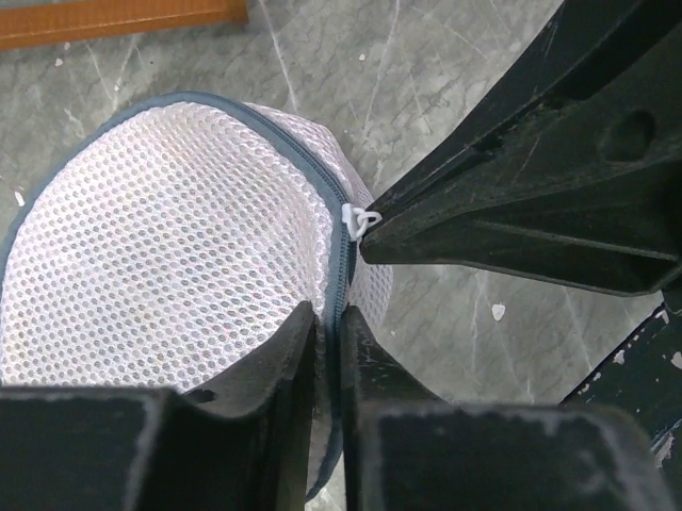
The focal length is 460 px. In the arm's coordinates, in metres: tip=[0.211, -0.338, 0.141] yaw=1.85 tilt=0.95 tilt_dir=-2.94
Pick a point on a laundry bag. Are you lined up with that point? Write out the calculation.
Laundry bag: pixel (183, 231)
Where the gripper would land if lowered vertically: (315, 299)
Offset right in the picture ~ -0.051 m
Offset up in the picture ~ 0.027 m
Picture right, in the arm's axes = (cos(yaw), sin(yaw)) = (cos(1.85), sin(1.85)) = (-0.276, 0.961)
Picture up, in the arm's axes = (-sin(yaw), cos(yaw)) = (-0.961, -0.276)
Move = offset right * picture right + offset up * picture up = -0.051 * (-0.276, 0.961) + 0.027 * (-0.961, -0.276) = (-0.012, -0.056) m
Target = tip + move = (0.211, -0.338) + (-0.012, -0.056) = (0.199, -0.394) m
Length of the move = sqrt((-0.012)**2 + (-0.056)**2) = 0.057 m
Lined up (within 0.02 m)? 0.057 >= 0.02, so no
